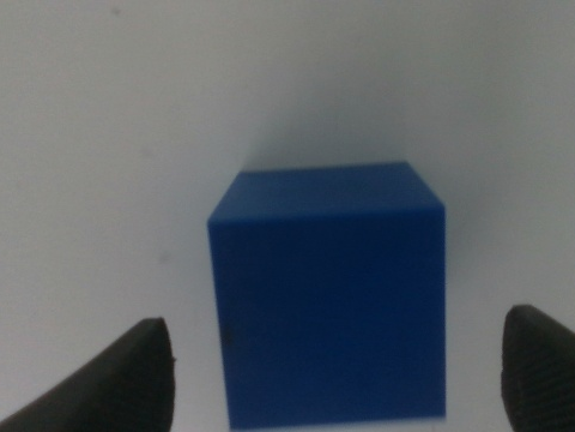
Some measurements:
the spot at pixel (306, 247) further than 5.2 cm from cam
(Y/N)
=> Y
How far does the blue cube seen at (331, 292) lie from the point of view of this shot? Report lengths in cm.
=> 12.6 cm
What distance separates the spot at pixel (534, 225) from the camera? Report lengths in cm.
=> 16.7 cm
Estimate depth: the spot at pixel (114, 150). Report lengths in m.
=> 0.171 m
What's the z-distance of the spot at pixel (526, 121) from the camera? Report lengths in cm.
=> 15.8 cm
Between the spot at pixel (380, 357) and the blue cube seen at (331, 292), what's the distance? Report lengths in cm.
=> 2.1 cm
